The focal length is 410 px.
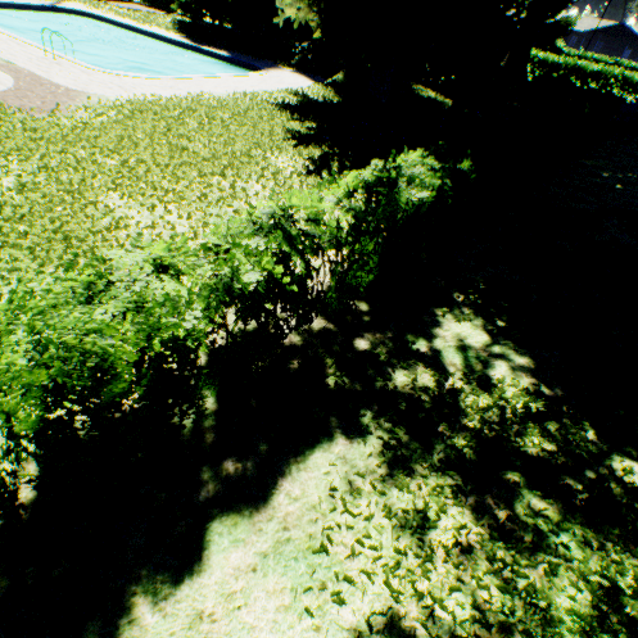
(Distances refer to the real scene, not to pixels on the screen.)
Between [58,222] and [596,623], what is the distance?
9014 mm

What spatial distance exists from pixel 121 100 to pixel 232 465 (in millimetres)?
14689

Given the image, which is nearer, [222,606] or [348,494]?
[222,606]

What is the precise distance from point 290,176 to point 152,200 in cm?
401

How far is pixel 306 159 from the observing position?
12490 mm

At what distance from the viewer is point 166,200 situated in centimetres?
873

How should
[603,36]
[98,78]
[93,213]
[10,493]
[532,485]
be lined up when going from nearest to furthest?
[10,493]
[532,485]
[93,213]
[98,78]
[603,36]

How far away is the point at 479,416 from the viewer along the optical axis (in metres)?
5.25

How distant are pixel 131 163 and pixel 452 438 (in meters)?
9.46

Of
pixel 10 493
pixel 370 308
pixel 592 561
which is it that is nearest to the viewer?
pixel 10 493

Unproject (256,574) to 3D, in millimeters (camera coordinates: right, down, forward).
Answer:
(-539, 2173, 3334)

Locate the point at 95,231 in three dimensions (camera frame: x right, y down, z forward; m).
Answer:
(-4.02, -1.55, 7.22)

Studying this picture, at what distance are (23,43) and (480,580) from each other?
84.9 feet

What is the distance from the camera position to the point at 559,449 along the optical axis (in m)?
4.96

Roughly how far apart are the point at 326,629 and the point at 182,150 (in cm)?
1138

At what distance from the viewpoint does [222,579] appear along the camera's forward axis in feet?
10.7

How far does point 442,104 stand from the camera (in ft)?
77.6

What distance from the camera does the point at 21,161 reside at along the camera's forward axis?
899cm

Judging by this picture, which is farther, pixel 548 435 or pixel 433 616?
pixel 548 435

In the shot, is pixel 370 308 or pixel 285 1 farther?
pixel 285 1

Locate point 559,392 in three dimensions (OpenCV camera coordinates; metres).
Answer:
(3.35, 1.04, 5.95)

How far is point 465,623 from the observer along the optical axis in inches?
124

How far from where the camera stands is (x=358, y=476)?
4307mm
